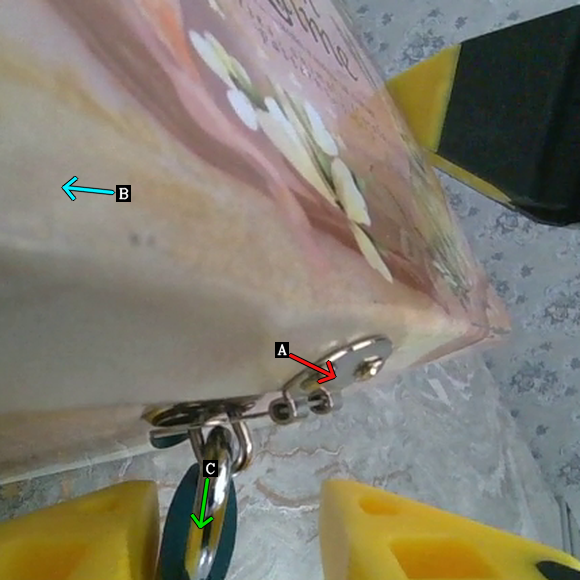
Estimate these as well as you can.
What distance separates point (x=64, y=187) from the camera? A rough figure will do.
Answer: about 4 cm
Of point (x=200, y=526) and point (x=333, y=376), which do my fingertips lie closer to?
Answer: point (x=200, y=526)
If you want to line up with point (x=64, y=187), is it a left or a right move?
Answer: left
